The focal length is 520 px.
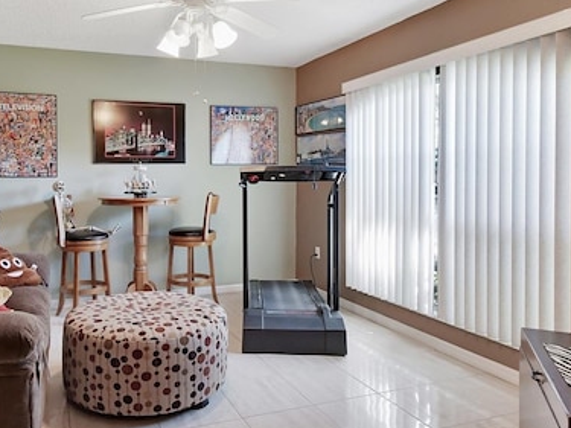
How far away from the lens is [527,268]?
10.2ft

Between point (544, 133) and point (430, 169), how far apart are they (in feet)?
3.11

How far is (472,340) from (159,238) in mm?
3023

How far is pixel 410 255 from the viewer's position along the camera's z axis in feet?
13.3

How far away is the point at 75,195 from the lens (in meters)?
4.75

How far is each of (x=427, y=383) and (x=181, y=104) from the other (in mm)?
3476

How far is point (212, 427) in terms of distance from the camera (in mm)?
2436

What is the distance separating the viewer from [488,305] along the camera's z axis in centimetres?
337

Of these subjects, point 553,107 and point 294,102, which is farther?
point 294,102

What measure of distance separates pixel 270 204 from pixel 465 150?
2537mm

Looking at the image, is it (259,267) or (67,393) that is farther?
(259,267)

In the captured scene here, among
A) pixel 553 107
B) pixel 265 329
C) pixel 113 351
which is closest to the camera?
pixel 113 351

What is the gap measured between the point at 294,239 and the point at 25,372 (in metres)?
4.17

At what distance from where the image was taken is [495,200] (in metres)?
3.31

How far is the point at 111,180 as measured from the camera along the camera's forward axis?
16.1 ft

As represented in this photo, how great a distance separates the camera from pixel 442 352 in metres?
3.71

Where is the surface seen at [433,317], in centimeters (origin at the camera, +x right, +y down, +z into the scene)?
(105, 75, 384)

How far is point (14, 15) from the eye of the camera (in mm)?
3691

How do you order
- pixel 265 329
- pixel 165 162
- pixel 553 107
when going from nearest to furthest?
pixel 553 107, pixel 265 329, pixel 165 162

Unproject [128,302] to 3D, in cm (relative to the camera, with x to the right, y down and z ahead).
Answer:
(-93, 52, 295)

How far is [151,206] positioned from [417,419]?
3.12m

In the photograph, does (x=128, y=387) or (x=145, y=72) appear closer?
(x=128, y=387)

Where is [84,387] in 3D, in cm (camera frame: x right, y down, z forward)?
(-101, 87, 247)
